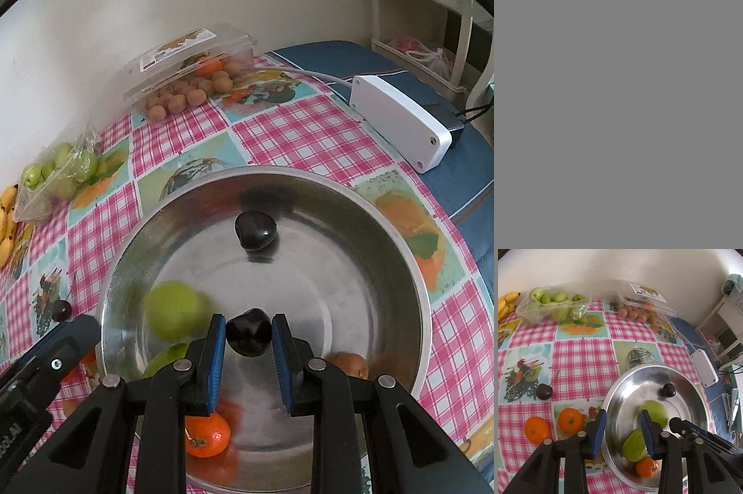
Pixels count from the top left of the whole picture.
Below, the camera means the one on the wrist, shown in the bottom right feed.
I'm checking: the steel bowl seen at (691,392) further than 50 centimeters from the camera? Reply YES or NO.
NO
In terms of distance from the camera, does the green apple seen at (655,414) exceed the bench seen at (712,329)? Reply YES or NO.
NO
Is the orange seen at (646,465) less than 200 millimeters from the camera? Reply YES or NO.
YES
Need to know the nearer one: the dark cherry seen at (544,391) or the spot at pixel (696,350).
the dark cherry seen at (544,391)
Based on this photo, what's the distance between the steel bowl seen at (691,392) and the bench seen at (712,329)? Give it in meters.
approx. 0.586 meters
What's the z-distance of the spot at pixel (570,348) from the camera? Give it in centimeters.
approx. 21.4 centimeters
